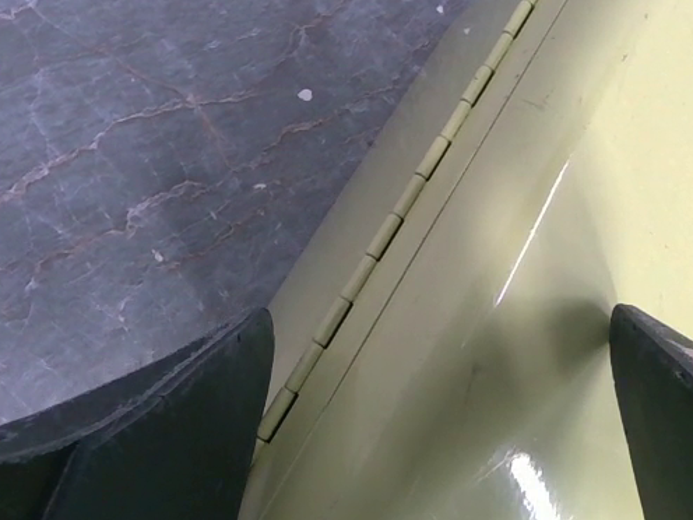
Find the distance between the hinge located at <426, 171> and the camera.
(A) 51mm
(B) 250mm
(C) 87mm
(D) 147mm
(D) 147mm
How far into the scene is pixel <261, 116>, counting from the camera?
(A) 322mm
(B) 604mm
(A) 322mm
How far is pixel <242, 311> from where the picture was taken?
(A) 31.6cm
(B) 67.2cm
(A) 31.6cm
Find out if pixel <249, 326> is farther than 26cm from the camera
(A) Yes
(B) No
(B) No
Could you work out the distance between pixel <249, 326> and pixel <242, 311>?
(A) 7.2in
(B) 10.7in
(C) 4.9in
(A) 7.2in
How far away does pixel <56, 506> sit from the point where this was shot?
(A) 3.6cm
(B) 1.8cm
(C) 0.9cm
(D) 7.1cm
(D) 7.1cm
